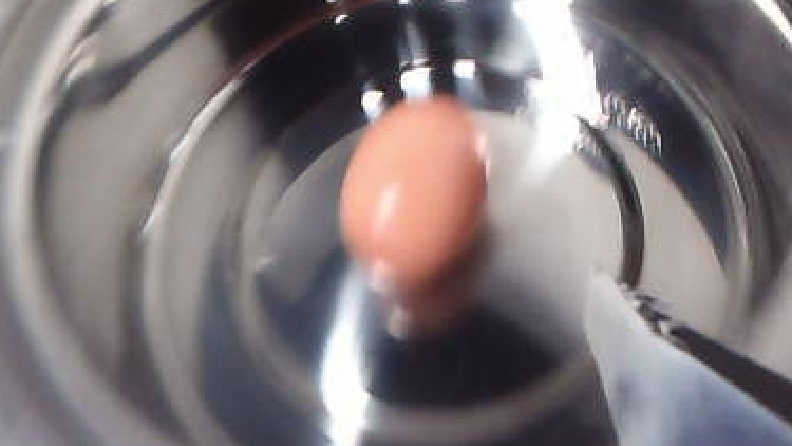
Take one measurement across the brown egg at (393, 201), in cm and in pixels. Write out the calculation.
True size ≈ 4.2 cm
Opposite edges: (341, 201), (482, 201)
Size in pixels = 482 - 341 = 141 px
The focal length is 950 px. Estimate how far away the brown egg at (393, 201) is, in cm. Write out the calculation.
Distance = focal length · true size / size in pixels = 950 · 4.2 / 141 = 28.3 cm
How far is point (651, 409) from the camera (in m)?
0.117
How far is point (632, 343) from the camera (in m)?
0.121
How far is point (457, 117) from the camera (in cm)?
28.3
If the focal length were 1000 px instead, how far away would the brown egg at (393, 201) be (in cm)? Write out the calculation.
Distance = focal length · true size / size in pixels = 1000 · 4.2 / 141 = 29.8 cm
